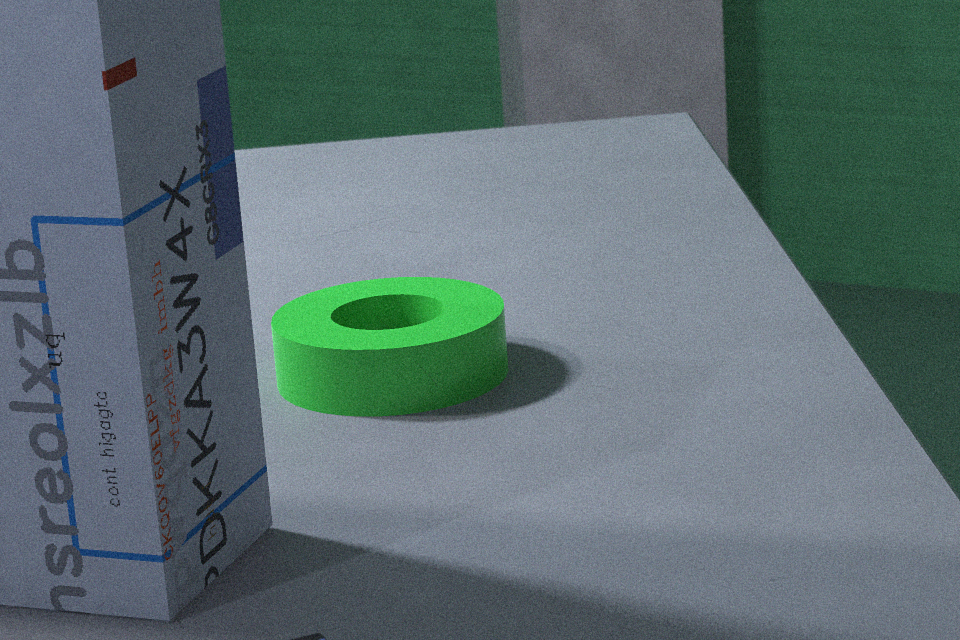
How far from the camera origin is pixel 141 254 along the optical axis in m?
0.520

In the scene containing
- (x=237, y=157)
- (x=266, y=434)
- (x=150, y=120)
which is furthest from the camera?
(x=237, y=157)

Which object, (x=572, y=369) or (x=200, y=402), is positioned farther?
(x=572, y=369)

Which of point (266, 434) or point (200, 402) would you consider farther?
point (266, 434)

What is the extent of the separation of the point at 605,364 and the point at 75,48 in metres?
0.229

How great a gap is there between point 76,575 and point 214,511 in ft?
0.115

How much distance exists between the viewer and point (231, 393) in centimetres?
56.4

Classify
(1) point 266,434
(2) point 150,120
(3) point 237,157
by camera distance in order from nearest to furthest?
1. (2) point 150,120
2. (1) point 266,434
3. (3) point 237,157

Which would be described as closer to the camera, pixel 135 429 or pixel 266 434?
pixel 135 429

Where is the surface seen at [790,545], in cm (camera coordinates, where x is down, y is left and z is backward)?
(5.1, -7.1, -55.8)

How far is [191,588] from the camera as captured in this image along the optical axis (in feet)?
1.803

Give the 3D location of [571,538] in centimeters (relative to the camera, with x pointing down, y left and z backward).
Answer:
(5.1, -2.1, -57.1)

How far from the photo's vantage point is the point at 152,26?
52.0cm

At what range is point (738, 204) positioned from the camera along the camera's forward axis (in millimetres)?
834

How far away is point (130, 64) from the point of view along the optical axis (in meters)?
0.512

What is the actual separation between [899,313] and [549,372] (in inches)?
99.59

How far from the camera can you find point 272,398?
2.224 ft

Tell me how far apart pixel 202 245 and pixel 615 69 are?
2.539m

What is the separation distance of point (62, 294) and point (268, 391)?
16.6cm

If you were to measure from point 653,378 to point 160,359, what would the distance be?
184 mm

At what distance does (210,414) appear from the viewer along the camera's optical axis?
0.555 metres

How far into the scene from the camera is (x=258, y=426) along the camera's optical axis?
1.899 feet

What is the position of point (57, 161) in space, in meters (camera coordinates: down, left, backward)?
(-0.033, 0.089, -0.513)
